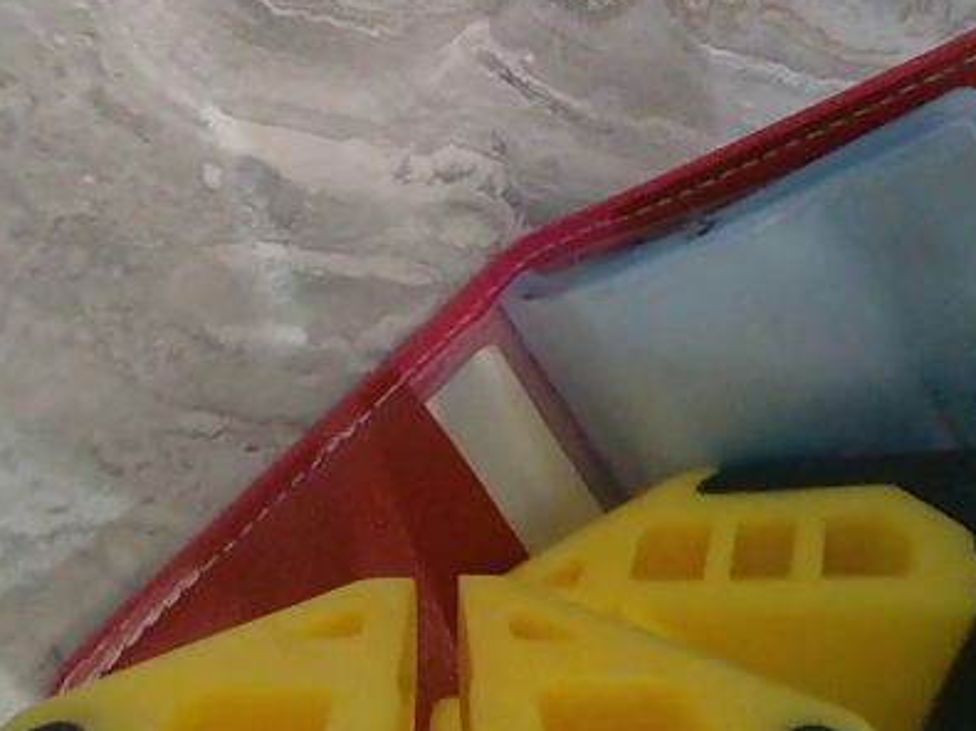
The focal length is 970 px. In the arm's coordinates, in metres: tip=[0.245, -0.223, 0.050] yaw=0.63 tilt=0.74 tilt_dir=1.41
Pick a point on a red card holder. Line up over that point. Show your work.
Red card holder: pixel (374, 497)
Spot straight below the gripper: (284, 553)
Gap right in the picture ≈ 0.013 m
Gap up in the picture ≈ 0.006 m
Picture right, in the arm's axes = (cos(yaw), sin(yaw)) = (cos(0.63), sin(0.63)) = (0.808, 0.589)
Picture up, in the arm's axes = (-sin(yaw), cos(yaw)) = (-0.589, 0.808)
Move = gap right × picture right + gap up × picture up = 0.013 × (0.808, 0.589) + 0.006 × (-0.589, 0.808) = (0.007, 0.013) m
Goal = tip + move = (0.245, -0.223) + (0.007, 0.013) = (0.252, -0.210) m
Length of the move = √(0.007² + 0.013²) = 0.015 m
Already lined up (within 0.02 m)? 0.015 < 0.02, so yes
